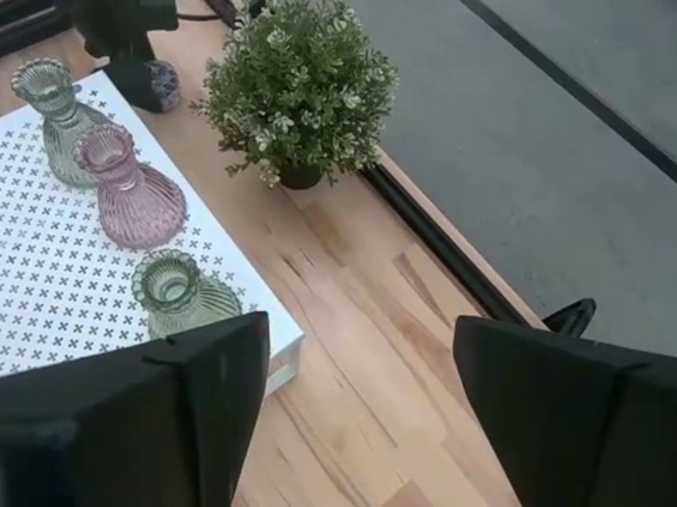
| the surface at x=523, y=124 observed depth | 171.4 cm. |
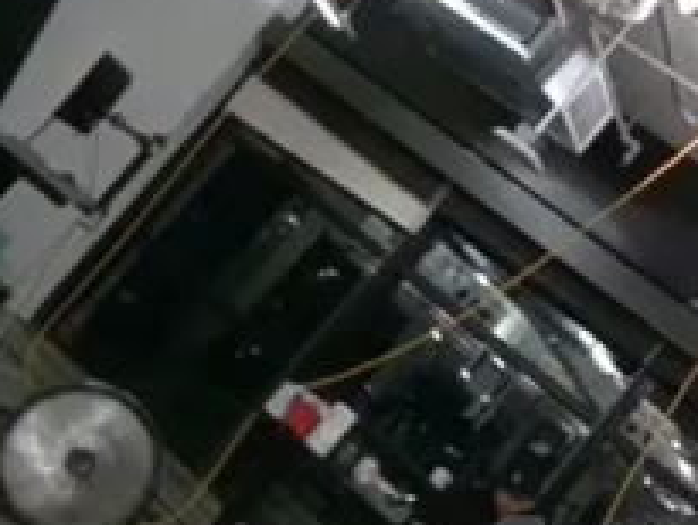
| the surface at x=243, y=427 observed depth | 428.9 cm. |
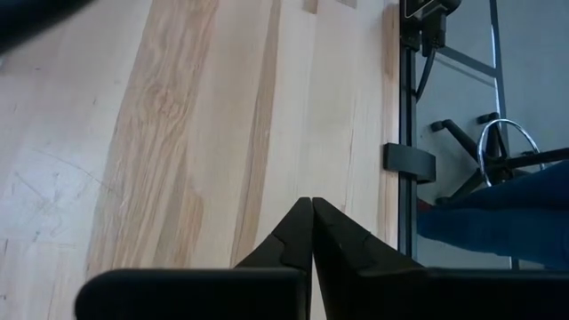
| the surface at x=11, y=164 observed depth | 16.3 cm. |
